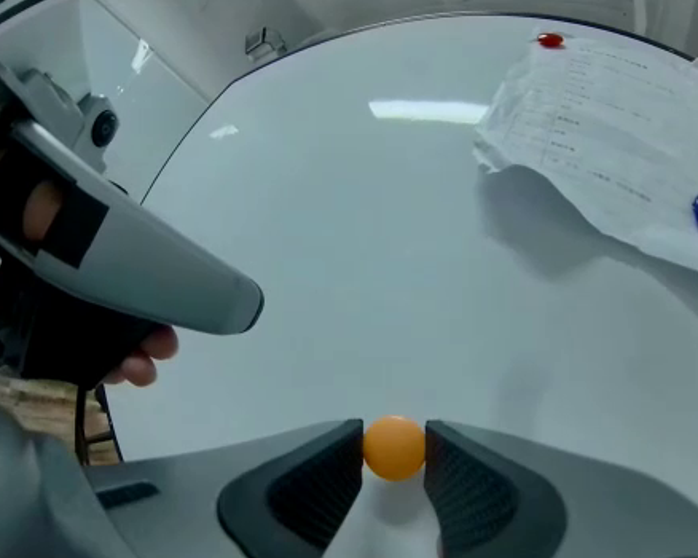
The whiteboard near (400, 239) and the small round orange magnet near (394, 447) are 12 cm apart.
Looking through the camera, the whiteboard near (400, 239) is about 14 cm away.
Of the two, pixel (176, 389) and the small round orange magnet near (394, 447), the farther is pixel (176, 389).
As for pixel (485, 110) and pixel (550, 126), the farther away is pixel (485, 110).
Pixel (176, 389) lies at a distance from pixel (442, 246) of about 28 cm.
